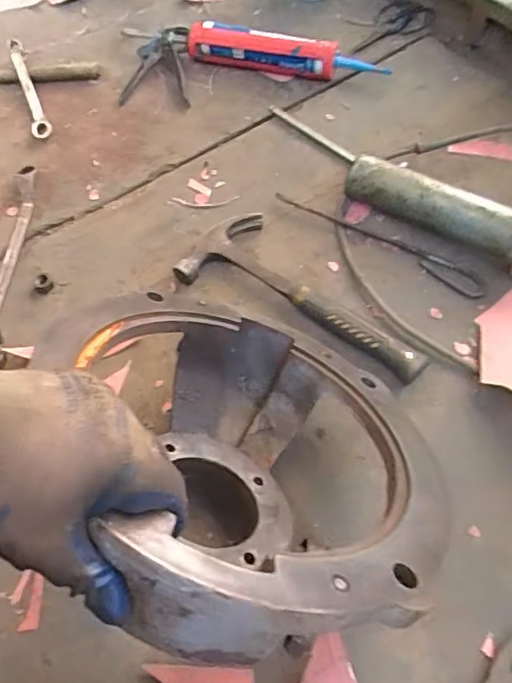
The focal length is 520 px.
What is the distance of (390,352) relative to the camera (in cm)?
58.6

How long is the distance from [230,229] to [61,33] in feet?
1.975

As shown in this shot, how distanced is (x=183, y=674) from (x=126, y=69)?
2.910 feet

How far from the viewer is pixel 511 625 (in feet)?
1.579

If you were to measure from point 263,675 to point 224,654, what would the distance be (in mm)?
202

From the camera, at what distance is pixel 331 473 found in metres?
0.562

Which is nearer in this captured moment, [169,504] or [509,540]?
[169,504]

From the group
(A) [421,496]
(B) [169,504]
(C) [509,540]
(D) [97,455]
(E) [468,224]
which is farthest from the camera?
(E) [468,224]

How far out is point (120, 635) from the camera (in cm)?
48.9

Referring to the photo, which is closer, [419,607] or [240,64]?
[419,607]

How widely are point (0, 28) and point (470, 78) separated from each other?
0.863 meters

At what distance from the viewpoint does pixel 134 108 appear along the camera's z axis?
2.749 ft

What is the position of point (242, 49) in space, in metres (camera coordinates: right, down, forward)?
(-0.022, -0.474, 0.844)

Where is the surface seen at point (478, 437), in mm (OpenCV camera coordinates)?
(235, 101, 562)

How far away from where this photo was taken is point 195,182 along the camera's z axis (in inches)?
29.59

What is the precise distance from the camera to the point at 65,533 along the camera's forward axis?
257 mm

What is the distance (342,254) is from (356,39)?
1.474ft

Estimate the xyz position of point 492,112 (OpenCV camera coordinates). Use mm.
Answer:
(366, -355, 815)

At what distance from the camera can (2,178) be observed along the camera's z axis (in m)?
0.770

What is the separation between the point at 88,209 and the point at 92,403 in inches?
21.36

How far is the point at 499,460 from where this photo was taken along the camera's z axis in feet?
1.803

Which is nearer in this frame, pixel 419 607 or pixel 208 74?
pixel 419 607

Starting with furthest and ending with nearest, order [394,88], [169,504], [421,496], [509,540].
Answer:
[394,88]
[509,540]
[421,496]
[169,504]
